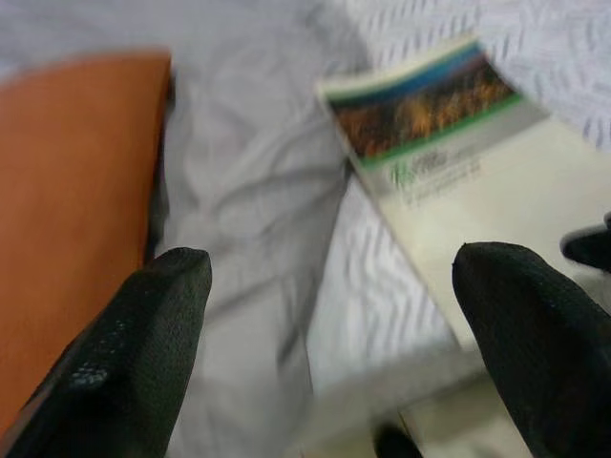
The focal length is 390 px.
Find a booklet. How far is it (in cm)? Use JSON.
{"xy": [459, 161], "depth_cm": 37.2}
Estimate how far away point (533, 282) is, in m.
0.069
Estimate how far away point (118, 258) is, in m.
0.281
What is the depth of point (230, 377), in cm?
27.3
